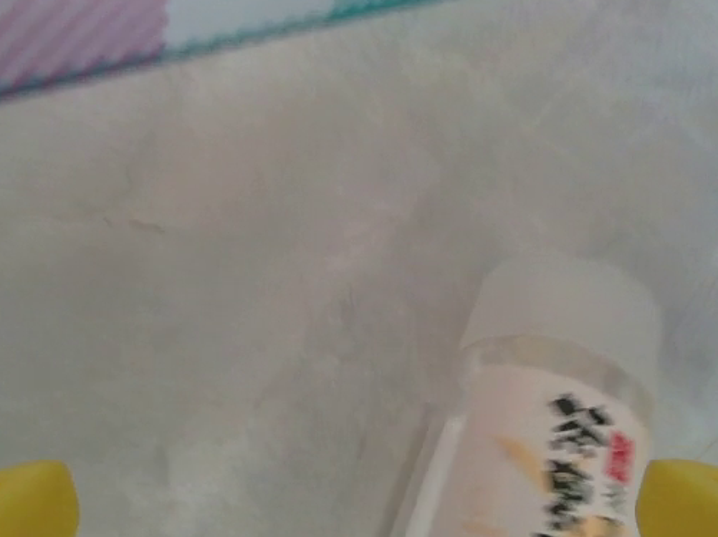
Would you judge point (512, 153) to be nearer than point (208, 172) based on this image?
No

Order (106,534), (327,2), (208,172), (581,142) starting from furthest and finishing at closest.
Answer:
(581,142), (327,2), (208,172), (106,534)

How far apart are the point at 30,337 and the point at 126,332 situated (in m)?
0.024

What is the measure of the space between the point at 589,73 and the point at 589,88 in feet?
0.041

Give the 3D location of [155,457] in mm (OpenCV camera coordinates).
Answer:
(-53, 49, 144)

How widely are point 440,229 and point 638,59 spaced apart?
217mm

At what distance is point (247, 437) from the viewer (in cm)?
15.5

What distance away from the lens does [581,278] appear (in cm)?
23.7

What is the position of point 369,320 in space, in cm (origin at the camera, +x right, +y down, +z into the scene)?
(0.3, 1.7, 18.7)

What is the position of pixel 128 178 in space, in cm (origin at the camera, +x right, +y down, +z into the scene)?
(-7.2, -2.8, 17.4)

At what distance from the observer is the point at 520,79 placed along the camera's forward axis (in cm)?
28.3

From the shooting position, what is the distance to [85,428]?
5.51 inches

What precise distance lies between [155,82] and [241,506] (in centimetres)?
14.2

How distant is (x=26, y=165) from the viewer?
6.42 inches

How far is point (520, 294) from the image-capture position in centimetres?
20.7

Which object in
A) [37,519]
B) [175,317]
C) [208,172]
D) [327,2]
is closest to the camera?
[37,519]

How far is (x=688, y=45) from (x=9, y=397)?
434 millimetres

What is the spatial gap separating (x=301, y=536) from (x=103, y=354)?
0.237 feet

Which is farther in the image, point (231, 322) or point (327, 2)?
point (327, 2)

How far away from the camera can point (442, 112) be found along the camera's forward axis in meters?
0.248

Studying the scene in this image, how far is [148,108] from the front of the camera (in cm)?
18.8

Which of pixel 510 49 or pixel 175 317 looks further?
pixel 510 49

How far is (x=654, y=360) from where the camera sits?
0.235 m
